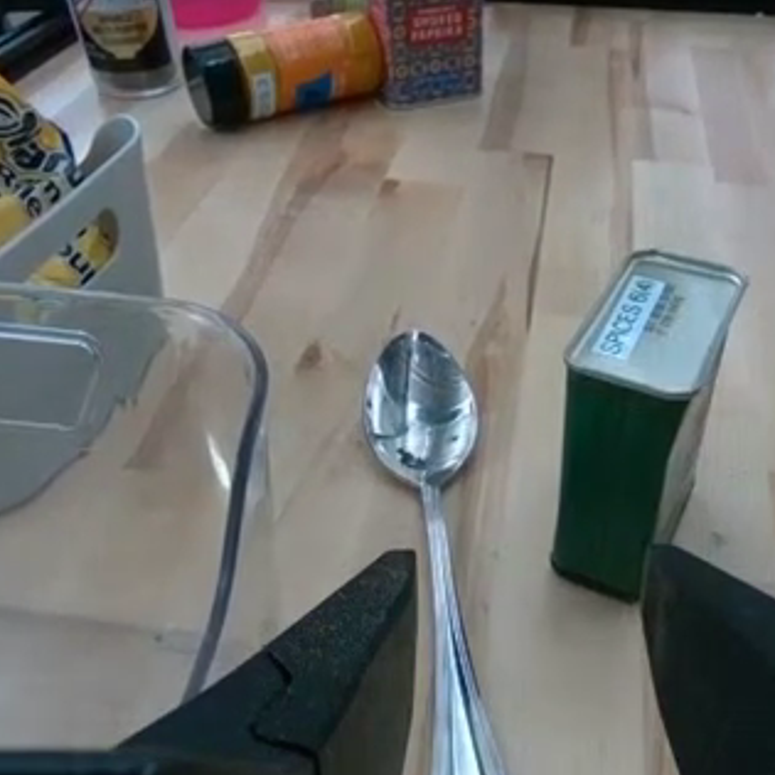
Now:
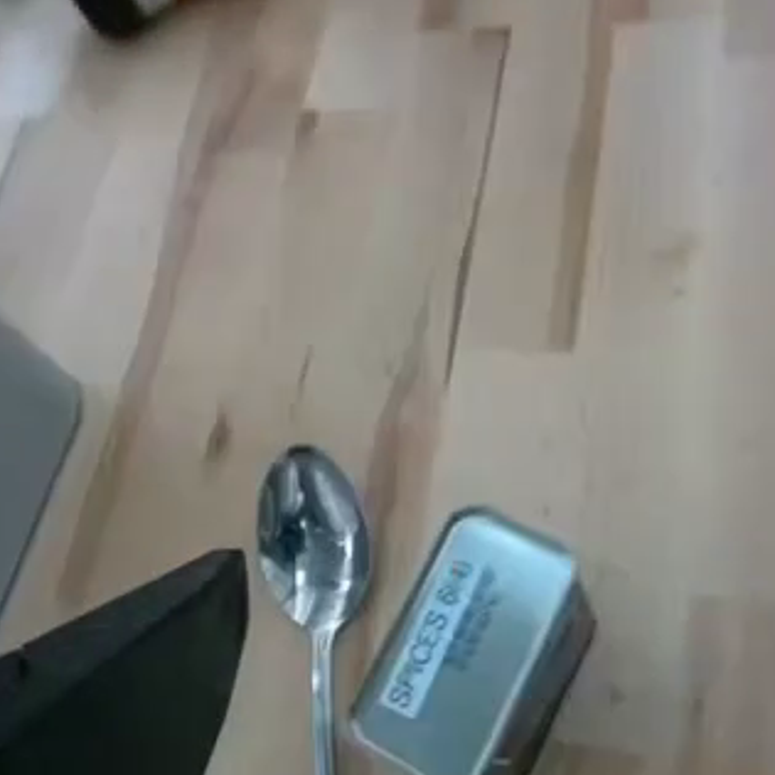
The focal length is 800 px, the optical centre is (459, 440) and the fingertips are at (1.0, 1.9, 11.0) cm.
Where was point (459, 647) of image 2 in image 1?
[655, 322]
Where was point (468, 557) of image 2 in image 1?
[648, 276]
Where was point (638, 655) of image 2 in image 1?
[731, 515]
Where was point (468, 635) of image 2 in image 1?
[662, 316]
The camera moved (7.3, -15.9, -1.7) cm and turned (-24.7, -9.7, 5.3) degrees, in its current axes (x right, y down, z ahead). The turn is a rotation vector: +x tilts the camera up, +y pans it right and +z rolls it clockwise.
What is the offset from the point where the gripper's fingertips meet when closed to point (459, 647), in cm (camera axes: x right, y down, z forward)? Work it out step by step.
In image 1: (655, 322)
Lens distortion: small
With the camera's turn undone = (655, 322) rotated by (24.7, 9.7, -5.3) degrees = (829, -137)
Shift in y = -137 - 647 = -784 px
Pixels from centre = -137 - 440 = -577 px
Depth = (focal length * move down - pixels from centre * move ahead) / shift = (800 * (-15.9) - (-577) * (-1.7)) / (-784) = (-12720 - 980.9) / (-784) = -13700.9 / (-784) = 17.5 cm
Right of the camera = (x - centre x) * depth / focal length = (459 - 459) * 17.5 / 800 = 0.0 cm
Down from the camera = (y - centre y) * depth / focal length = (647 - 440) * 17.5 / 800 = 4.5 cm
Offset = (right, down, depth) - fingertips = (0.0, 4.5, 17.5) - (1.0, 1.9, 11.0) = (-1.0, 2.6, 6.5) cm
Would closing now pinch that exact spot? no
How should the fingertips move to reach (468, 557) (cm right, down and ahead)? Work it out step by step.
In image 1: (648, 276)
Lens distortion: small
With the camera's turn undone = (648, 276) rotated by (24.7, 9.7, -5.3) degrees = (823, -207)
Shift in y = -207 - 557 = -764 px
Pixels from centre = -207 - 440 = -647 px
Depth = (focal length * move down - pixels from centre * move ahead) / shift = (800 * (-15.9) - (-647) * (-1.7)) / (-764) = (-12720 - 1099.9) / (-764) = -13819.9 / (-764) = 18.1 cm
Right of the camera = (x - centre x) * depth / focal length = (468 - 459) * 18.1 / 800 = 0.2 cm
Down from the camera = (y - centre y) * depth / focal length = (557 - 440) * 18.1 / 800 = 2.6 cm
Offset = (right, down, depth) - fingertips = (0.2, 2.6, 18.1) - (1.0, 1.9, 11.0) = (-0.8, 0.7, 7.1) cm
Would closing now pinch that exact spot? no
